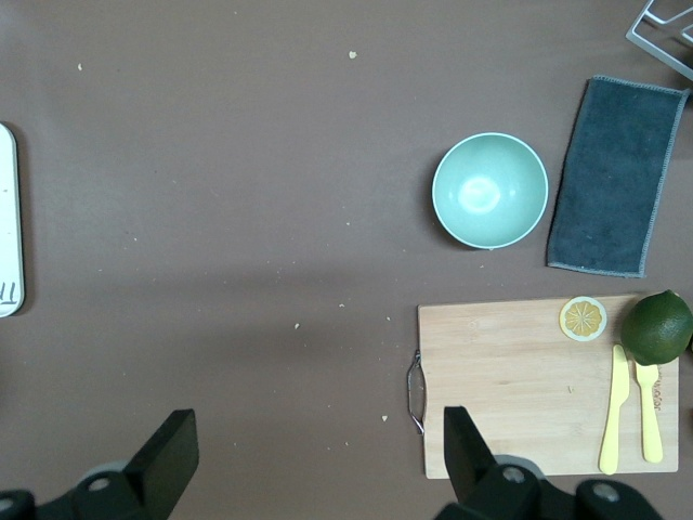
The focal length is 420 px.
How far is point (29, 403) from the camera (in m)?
0.590
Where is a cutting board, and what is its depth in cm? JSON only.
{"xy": [533, 385], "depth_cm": 54.0}
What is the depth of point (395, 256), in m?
0.547
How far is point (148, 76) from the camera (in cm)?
54.1
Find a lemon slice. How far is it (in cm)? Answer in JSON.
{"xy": [583, 314], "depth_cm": 52.6}
